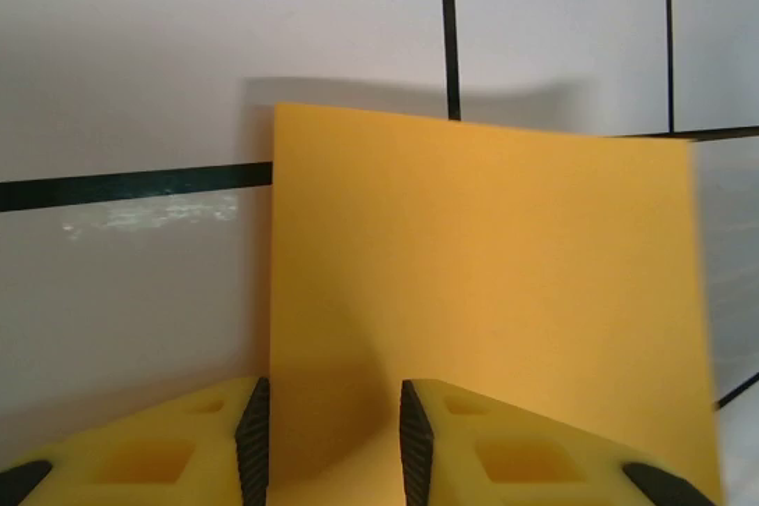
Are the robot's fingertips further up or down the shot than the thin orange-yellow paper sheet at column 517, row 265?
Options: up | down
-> down
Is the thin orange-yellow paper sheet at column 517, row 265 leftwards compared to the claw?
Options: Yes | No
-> No
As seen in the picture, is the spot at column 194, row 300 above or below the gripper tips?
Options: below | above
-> above
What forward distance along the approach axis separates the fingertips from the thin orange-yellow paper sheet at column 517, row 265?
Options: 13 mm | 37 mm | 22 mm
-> 37 mm
